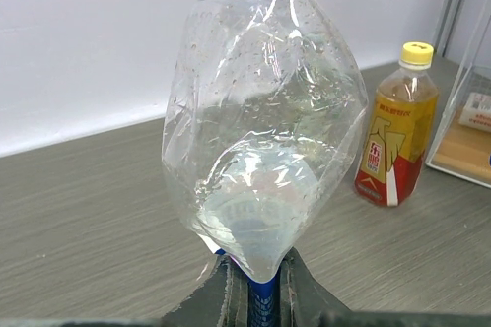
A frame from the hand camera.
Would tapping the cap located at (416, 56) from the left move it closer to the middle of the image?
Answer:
no
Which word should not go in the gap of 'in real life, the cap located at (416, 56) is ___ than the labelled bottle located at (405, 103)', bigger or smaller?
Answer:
bigger
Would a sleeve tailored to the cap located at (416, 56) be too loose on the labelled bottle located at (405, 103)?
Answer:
no
